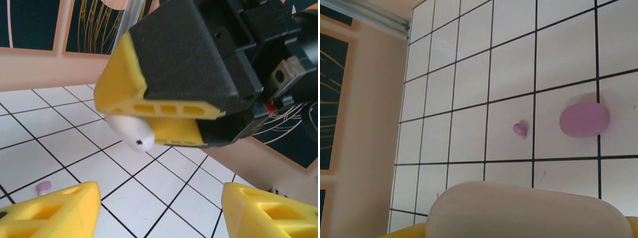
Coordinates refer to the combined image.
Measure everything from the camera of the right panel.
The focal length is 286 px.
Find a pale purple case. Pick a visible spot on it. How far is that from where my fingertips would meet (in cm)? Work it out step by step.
Where the fingertips would meet: at (527, 237), depth: about 9.3 cm
Pale purple case: at (585, 119), depth: about 33.6 cm
Ahead = object depth - fingertip depth = 33.6 - 9.3 = 24.3 cm
Right of the fingertips: about 7.3 cm
Down from the fingertips: about -4.9 cm
Total distance = sqrt(ahead^2 + right^2 + down^2) = sqrt(24.3^2 + 7.3^2 + (-4.9)^2) = 25.8 cm
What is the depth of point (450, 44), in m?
0.59
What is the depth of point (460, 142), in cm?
51.6
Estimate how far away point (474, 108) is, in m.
0.51
